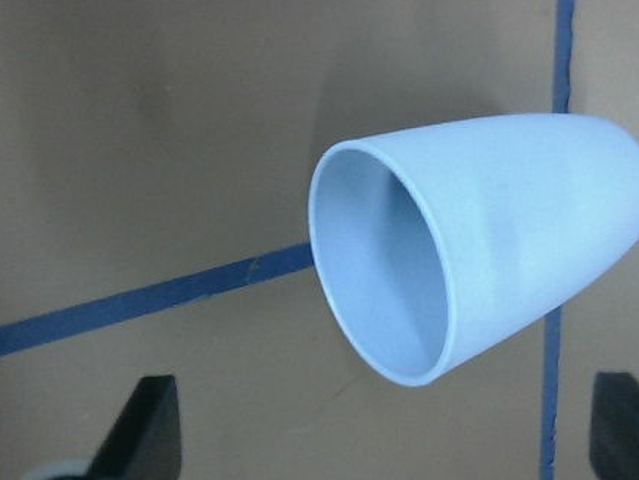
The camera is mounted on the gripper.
please estimate depth for the point at <87, 264>
(Unit: inches) Answer in JSON. -> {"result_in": 8.7}
how far apart the point at <119, 345> and the point at <119, 424>
(Unit: inches) Answer in JSON. -> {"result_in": 4.5}
If you stretched a string from the point at <255, 212> straight to the point at <37, 243>, how long would it be? (Unit: inches) Answer in JSON. -> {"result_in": 2.8}
Tell me the distance from the viewpoint to the point at <24, 287>. (Unit: inches) Answer in JSON. -> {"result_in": 8.4}
How much distance separates the camera from the point at <610, 87>? (Unit: inches) Answer in JSON. -> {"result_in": 11.5}
What is the depth value of the point at <255, 212>? (Unit: inches) Answer in JSON. -> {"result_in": 9.4}
Work out which of the point at <119, 424> and the point at <37, 243> is closer to the camera. Answer in JSON. -> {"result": "point at <119, 424>"}
Quick one: depth of the point at <119, 345>? (Unit: inches) Answer in JSON. -> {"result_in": 9.2}
